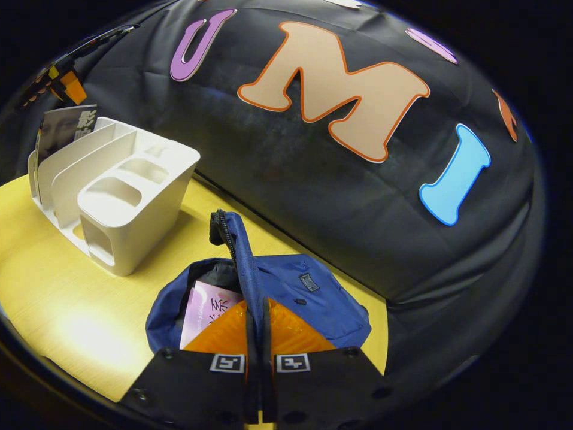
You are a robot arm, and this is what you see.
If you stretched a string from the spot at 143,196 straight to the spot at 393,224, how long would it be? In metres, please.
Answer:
about 0.547 metres
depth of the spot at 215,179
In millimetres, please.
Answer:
about 546 millimetres
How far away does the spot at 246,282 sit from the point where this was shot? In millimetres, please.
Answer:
about 128 millimetres
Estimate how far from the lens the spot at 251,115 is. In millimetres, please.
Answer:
about 395 millimetres
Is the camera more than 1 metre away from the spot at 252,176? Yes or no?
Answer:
no
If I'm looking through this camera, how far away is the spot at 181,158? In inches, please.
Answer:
about 12.5 inches
